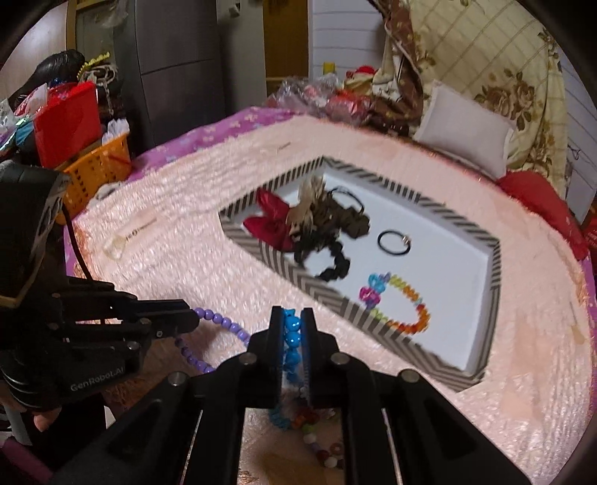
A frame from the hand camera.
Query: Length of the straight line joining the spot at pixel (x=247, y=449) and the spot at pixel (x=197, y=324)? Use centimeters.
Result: Roughly 11.0 centimeters.
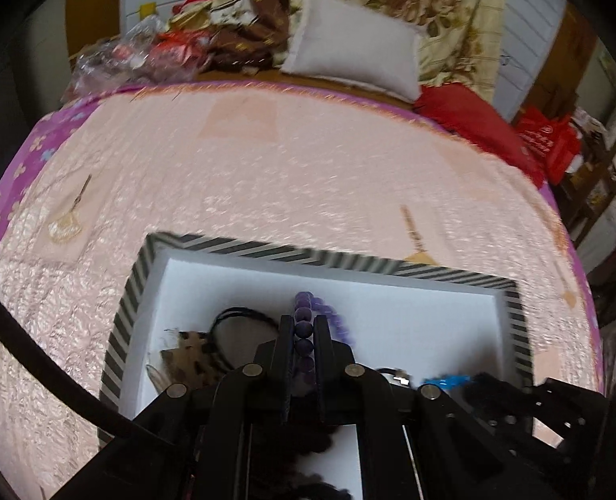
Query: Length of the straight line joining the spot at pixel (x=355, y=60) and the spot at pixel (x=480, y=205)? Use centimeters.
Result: Roughly 51.7 centimeters.
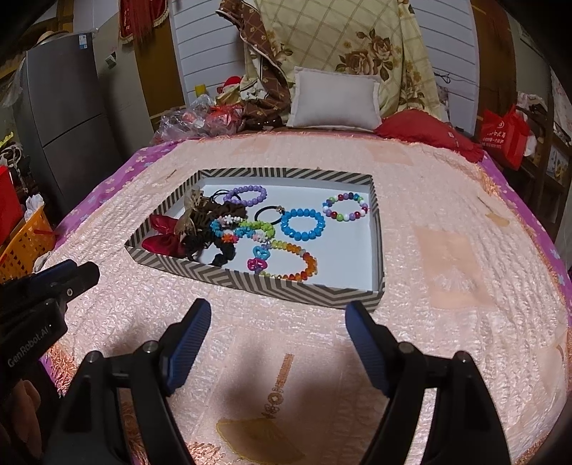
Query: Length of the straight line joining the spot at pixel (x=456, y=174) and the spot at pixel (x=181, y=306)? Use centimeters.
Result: Roughly 63.0 centimeters.
